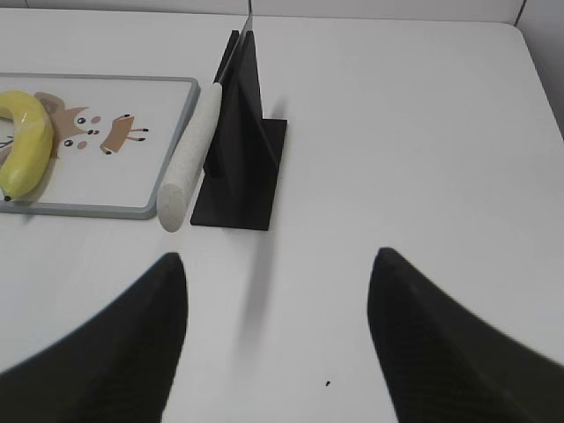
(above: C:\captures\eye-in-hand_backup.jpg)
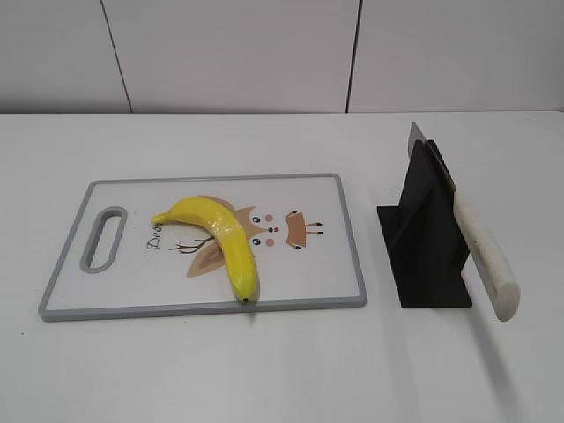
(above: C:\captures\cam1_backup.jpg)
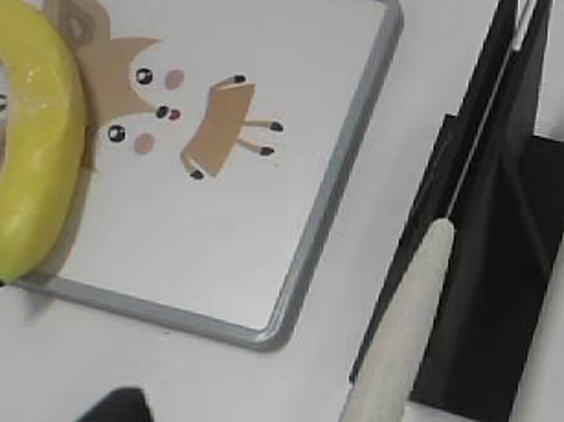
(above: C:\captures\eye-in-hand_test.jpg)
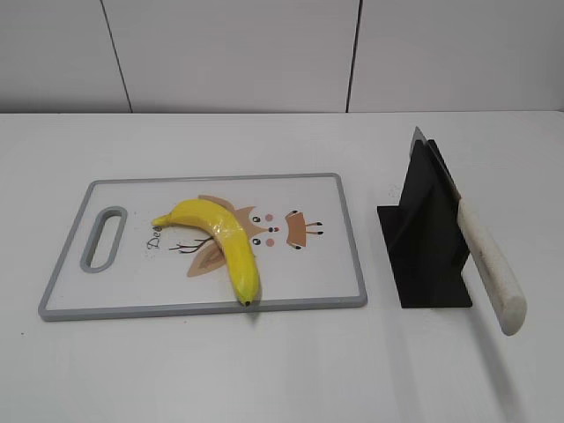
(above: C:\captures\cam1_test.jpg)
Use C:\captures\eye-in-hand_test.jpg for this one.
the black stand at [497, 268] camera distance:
16.6 in
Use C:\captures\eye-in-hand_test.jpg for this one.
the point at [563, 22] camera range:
19.3 in
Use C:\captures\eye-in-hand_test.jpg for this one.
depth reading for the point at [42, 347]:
18.3 in
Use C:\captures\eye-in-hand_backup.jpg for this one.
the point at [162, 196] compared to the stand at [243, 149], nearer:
The point at [162, 196]
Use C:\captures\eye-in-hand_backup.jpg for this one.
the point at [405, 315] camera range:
3.6 in
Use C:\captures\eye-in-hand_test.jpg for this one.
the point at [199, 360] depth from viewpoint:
17.5 in
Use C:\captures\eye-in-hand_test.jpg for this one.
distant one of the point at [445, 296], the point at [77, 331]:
The point at [77, 331]
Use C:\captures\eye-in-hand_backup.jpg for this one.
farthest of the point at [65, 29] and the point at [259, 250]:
The point at [65, 29]
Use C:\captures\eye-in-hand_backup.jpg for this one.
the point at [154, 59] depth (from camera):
23.4 in
